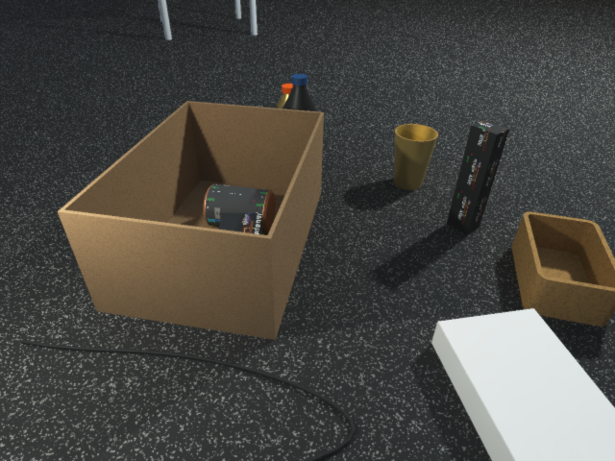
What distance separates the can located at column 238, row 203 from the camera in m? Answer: 0.722 m
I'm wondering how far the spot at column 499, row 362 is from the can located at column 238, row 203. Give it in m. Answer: 0.448 m
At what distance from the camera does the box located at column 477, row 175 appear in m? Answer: 0.710 m
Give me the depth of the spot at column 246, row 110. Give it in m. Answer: 0.798 m
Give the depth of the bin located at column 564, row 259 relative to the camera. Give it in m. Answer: 0.716 m
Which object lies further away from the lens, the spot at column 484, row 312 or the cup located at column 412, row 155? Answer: the cup located at column 412, row 155
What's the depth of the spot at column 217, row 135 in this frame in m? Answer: 0.840 m
